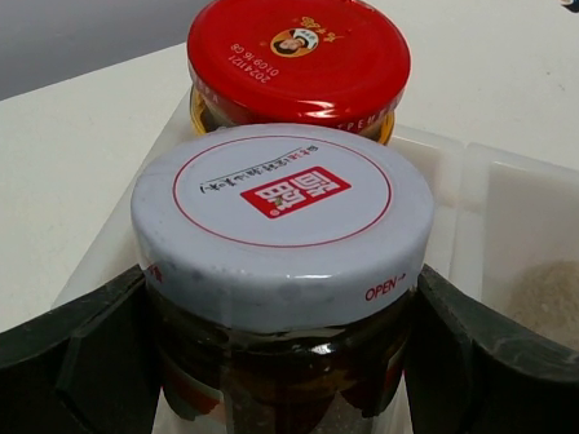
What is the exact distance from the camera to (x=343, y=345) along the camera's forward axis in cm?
9.3

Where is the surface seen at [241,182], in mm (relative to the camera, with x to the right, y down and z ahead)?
(-10, -7, 102)

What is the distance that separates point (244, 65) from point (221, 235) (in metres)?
0.064

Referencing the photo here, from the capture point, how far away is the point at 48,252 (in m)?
0.254

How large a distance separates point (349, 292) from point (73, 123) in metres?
0.271

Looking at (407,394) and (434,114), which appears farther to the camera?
(434,114)

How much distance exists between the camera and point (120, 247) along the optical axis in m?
0.174

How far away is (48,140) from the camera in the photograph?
0.298 meters

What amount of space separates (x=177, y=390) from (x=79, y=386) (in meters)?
0.028

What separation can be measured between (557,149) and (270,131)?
0.272 meters

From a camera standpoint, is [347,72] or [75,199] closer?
[347,72]

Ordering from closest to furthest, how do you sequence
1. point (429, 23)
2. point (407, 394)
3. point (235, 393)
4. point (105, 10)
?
point (235, 393), point (407, 394), point (105, 10), point (429, 23)

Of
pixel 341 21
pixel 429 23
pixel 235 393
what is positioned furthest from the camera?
pixel 429 23

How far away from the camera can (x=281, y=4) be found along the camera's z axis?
15.3 cm

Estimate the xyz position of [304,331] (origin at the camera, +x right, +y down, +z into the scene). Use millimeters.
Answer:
(3, 20, 88)

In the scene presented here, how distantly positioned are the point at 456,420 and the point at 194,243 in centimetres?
5.5

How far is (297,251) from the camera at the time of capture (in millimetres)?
87

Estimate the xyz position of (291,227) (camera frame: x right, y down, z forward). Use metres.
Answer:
(0.000, 0.002, 0.091)

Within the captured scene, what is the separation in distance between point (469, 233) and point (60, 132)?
0.240 meters

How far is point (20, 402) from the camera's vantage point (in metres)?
0.068

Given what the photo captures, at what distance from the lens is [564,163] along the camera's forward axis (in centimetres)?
31.6

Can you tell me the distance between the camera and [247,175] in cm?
10.5

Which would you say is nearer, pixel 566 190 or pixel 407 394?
pixel 407 394
